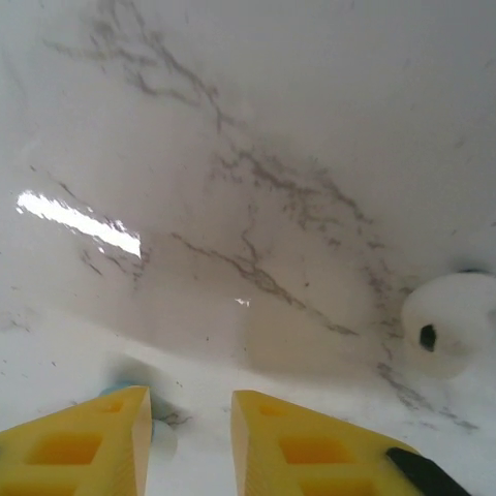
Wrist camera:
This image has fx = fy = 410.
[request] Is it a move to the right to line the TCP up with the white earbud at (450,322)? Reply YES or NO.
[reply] YES
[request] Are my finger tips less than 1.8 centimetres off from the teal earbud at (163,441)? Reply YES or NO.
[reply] NO
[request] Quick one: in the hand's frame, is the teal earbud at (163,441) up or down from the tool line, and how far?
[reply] 2.7 centimetres down
